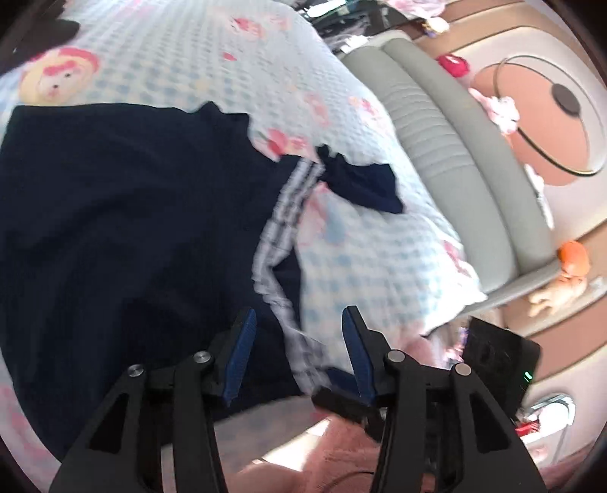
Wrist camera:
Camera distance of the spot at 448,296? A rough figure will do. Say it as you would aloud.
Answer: Forty-two centimetres
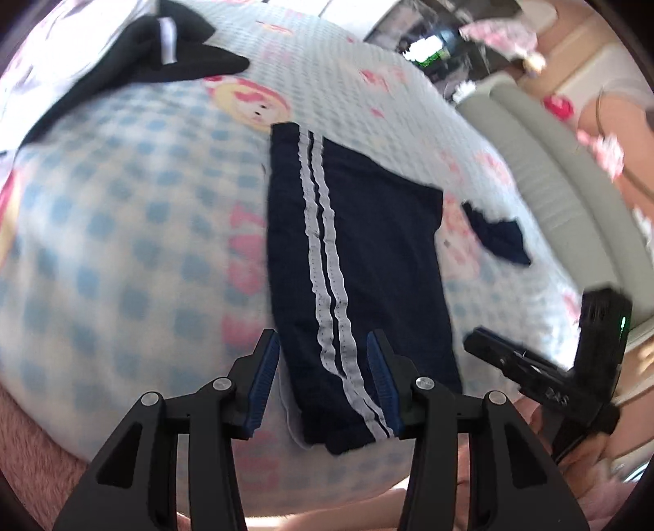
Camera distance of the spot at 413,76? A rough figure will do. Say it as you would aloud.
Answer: Eighty centimetres
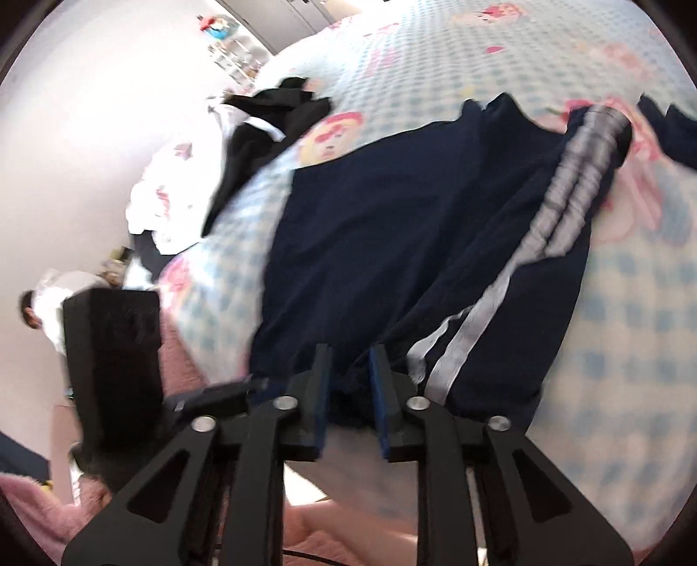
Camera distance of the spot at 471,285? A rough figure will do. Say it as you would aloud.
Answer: Fourteen centimetres
